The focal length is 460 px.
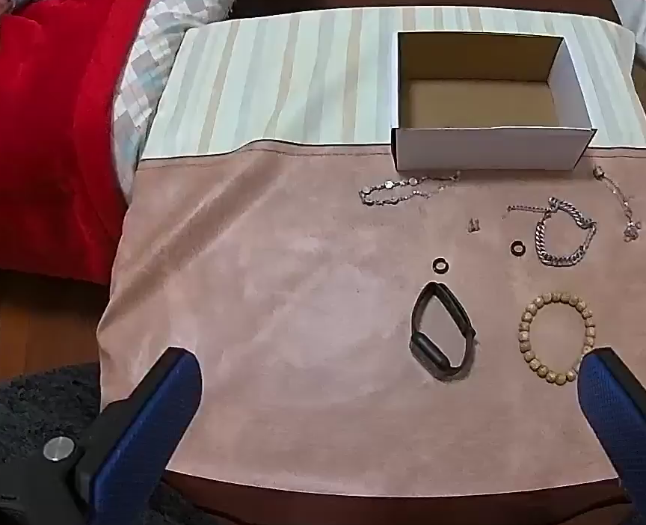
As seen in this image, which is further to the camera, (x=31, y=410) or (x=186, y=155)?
(x=186, y=155)

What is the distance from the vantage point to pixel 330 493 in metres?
0.344

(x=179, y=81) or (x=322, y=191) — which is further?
(x=179, y=81)

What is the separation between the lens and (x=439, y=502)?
32.8 cm

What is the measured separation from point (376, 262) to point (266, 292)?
4.02 inches

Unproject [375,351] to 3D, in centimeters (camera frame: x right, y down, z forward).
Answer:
(4.3, 7.5, 38.0)

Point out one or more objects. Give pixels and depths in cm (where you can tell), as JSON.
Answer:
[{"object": "silver chain bracelet", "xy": [567, 233]}, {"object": "cloth-covered table", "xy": [271, 308], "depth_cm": 40.7}, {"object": "bed", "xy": [11, 68], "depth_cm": 51.6}, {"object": "wooden bead bracelet", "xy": [557, 338]}, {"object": "black wristband", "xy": [443, 328], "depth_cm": 37.5}, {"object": "empty white cardboard box", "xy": [492, 149], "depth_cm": 38.3}]

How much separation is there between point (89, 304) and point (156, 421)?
974 mm

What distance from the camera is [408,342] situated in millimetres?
377

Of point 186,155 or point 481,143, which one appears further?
point 186,155

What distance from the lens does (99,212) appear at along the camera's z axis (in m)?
0.531

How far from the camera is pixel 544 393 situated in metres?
0.341

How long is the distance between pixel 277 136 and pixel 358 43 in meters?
0.160

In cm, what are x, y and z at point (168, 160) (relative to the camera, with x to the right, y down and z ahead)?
(-17.4, -10.9, 48.1)

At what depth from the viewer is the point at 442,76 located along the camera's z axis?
17.91 inches

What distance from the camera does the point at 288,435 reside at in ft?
1.202

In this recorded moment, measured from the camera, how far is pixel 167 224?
448 millimetres

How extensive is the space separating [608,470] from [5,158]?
750 millimetres
